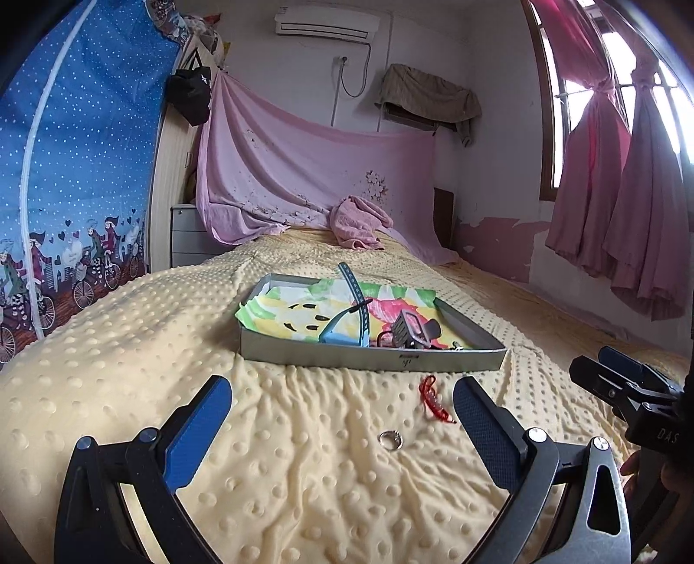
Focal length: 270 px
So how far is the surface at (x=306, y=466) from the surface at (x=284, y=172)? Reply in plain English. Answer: Estimated: 1.68 meters.
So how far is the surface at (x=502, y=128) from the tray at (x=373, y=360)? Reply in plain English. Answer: Estimated: 1.84 meters.
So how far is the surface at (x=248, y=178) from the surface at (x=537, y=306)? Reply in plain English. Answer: Estimated: 1.65 meters.
